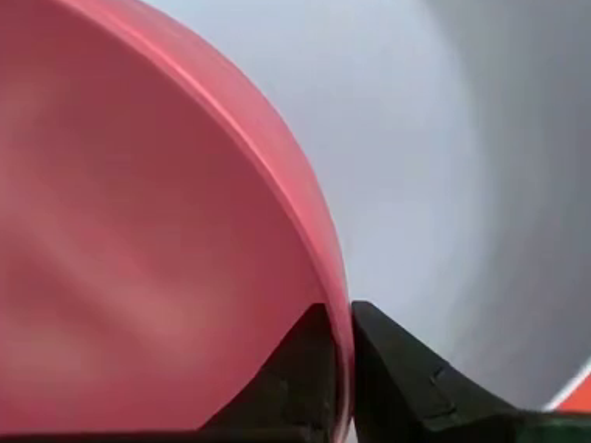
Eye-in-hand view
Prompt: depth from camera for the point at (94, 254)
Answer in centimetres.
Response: 15.0cm

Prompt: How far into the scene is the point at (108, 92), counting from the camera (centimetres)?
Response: 11.9cm

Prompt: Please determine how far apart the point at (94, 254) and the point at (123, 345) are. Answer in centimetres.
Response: 3.0cm

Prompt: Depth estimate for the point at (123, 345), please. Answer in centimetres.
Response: 15.3cm

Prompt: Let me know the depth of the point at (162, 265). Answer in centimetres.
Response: 14.4cm

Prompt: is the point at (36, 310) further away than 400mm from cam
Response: no

